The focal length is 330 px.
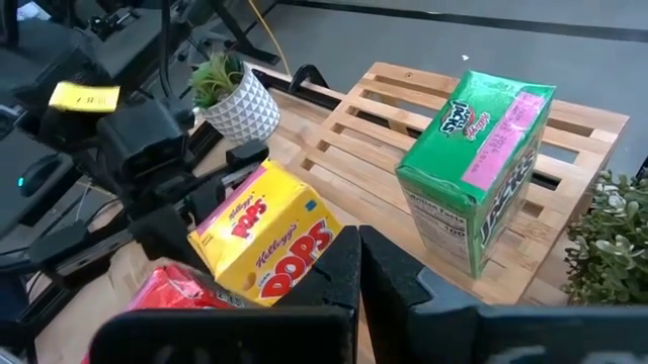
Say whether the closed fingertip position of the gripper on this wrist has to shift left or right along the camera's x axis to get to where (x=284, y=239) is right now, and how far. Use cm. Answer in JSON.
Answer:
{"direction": "left", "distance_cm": 3.8}

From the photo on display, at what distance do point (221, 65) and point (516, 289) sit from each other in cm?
57.2

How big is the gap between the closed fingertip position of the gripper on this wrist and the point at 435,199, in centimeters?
6.2

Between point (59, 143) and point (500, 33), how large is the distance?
2.025m

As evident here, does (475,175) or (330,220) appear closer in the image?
(475,175)

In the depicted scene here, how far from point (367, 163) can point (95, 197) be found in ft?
2.848

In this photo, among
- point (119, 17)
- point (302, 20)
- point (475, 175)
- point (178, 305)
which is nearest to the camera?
point (475, 175)

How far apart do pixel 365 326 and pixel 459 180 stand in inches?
5.95

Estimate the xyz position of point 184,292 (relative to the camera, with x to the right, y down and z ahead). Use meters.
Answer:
(-0.078, 0.059, 0.173)

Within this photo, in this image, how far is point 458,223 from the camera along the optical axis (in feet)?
0.528

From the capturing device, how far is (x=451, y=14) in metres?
2.015

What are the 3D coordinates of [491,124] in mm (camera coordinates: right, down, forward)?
(73, -26, 149)

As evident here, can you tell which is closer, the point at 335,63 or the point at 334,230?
the point at 334,230

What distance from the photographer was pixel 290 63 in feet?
8.179

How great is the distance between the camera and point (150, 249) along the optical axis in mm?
252

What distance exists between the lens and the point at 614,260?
0.607ft

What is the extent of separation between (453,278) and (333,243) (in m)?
0.181

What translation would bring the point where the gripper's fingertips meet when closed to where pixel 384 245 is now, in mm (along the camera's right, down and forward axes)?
(4, -2, -22)

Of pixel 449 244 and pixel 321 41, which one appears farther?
pixel 321 41

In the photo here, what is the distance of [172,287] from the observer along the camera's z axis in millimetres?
178

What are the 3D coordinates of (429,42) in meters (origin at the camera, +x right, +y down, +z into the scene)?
(0.591, -0.830, 1.952)

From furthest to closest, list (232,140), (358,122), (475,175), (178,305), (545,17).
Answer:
(545,17), (232,140), (358,122), (178,305), (475,175)

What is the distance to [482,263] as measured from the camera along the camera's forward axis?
218mm

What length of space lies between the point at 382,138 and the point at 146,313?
316mm

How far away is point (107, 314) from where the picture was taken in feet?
2.017

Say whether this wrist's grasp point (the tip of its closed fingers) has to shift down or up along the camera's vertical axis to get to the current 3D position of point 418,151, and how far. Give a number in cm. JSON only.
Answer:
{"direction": "up", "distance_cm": 3.3}

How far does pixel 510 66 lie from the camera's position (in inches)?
63.32
